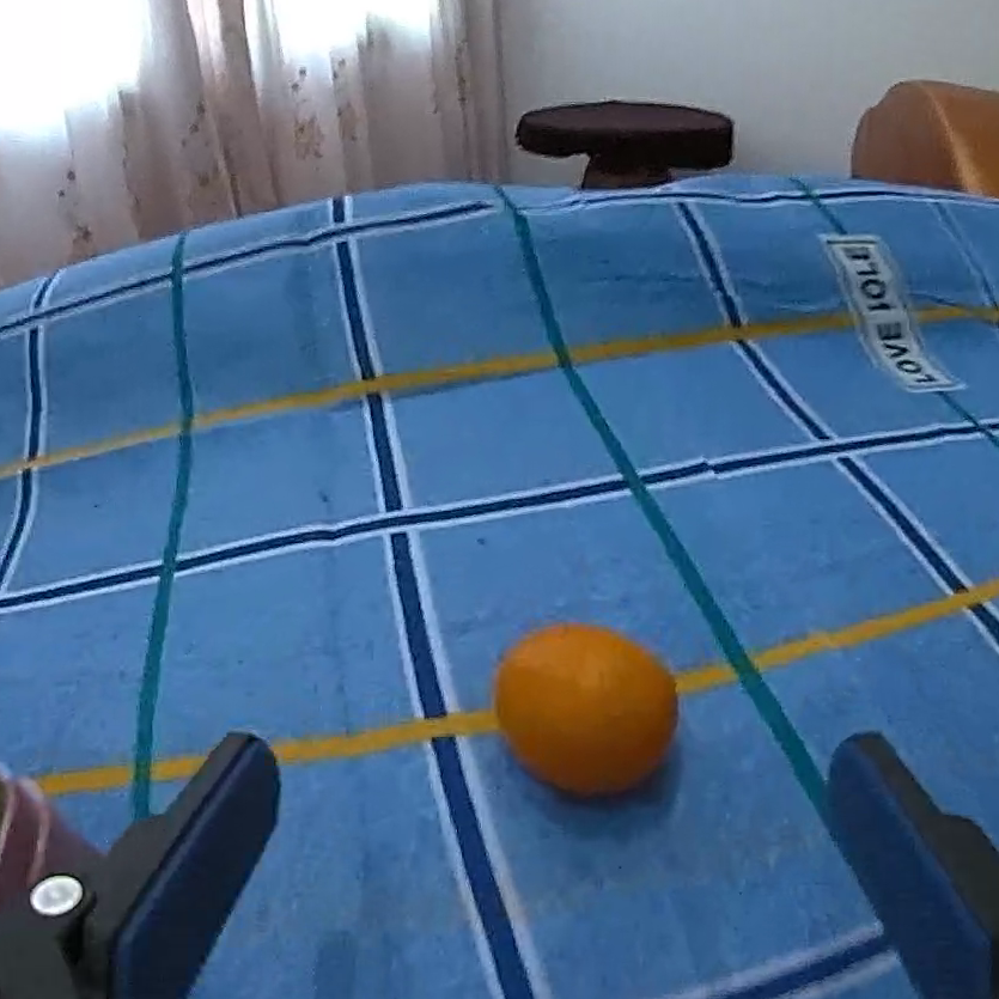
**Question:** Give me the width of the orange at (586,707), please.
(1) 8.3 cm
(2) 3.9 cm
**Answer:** (2) 3.9 cm

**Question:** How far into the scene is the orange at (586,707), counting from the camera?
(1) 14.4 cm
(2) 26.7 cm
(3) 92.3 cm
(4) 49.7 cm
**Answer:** (1) 14.4 cm

